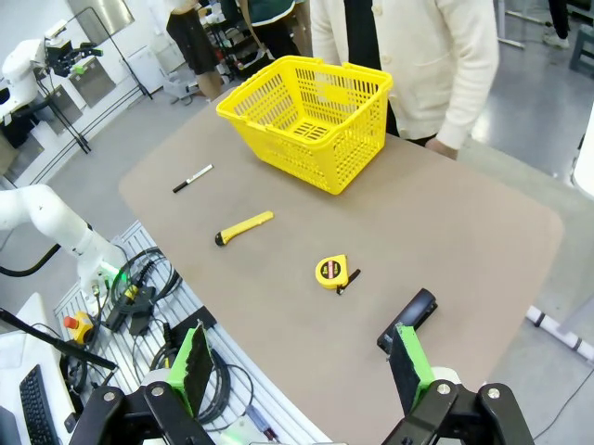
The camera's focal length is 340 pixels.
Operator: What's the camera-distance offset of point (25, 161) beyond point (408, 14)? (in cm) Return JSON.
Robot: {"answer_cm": 258.7}
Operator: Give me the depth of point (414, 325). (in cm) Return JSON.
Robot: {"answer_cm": 48.9}
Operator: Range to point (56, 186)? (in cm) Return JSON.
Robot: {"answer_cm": 335.4}
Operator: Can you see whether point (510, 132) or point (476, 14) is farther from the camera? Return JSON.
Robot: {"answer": "point (510, 132)"}
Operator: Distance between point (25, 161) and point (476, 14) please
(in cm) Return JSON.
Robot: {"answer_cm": 464.2}
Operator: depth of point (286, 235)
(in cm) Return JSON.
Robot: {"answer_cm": 71.4}
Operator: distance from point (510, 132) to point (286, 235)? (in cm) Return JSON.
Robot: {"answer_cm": 194.8}
